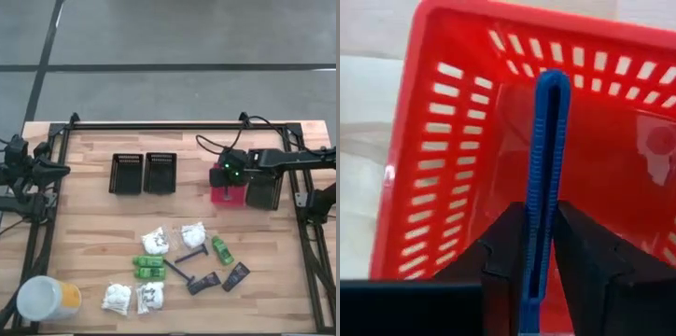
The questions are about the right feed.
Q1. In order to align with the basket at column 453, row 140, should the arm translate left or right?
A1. left

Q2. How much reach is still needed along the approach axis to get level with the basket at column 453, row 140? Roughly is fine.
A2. 0.03 metres

